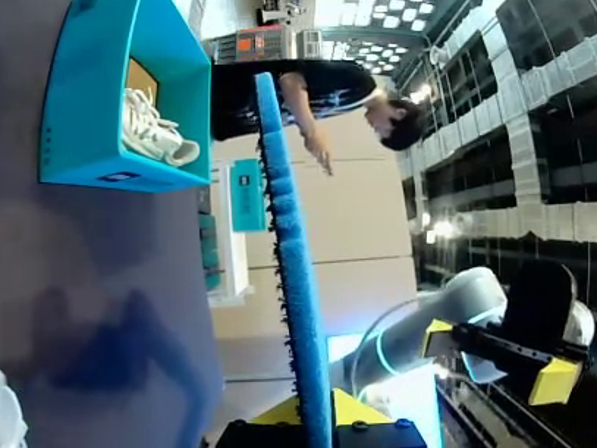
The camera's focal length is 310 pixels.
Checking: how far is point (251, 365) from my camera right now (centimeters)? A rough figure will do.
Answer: About 207 centimeters.
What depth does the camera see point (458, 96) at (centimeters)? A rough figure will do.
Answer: 568 centimeters from the camera.
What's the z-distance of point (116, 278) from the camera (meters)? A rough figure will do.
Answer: It's 0.47 meters away.
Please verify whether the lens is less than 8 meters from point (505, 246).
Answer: yes
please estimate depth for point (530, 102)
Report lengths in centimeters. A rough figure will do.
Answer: About 360 centimeters.
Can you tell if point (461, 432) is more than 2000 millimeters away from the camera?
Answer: yes
